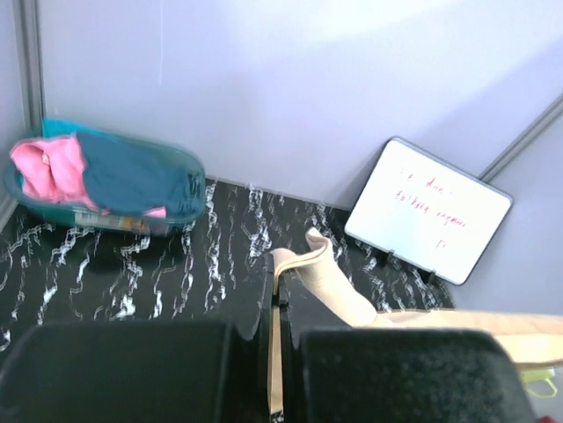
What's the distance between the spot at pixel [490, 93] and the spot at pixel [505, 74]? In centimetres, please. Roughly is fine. 5
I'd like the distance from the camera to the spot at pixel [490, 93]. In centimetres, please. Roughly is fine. 86
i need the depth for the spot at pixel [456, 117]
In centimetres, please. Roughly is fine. 90
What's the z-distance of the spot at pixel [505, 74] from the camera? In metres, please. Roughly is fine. 0.83
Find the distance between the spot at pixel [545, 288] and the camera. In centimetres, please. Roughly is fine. 85
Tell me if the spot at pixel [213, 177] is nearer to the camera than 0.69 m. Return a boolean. False
